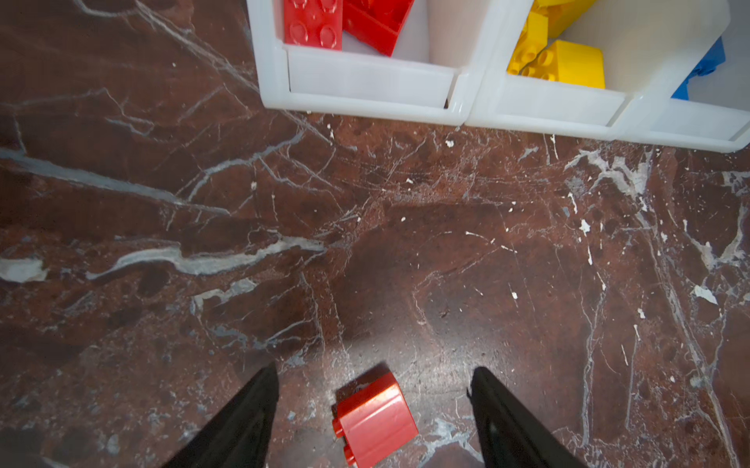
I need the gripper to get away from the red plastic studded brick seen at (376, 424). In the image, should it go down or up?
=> up
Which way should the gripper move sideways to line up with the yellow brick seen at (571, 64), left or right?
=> right
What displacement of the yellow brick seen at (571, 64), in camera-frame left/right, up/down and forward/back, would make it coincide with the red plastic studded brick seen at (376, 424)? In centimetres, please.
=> 13.3 centimeters left, then 21.0 centimeters down, then 2.8 centimeters back
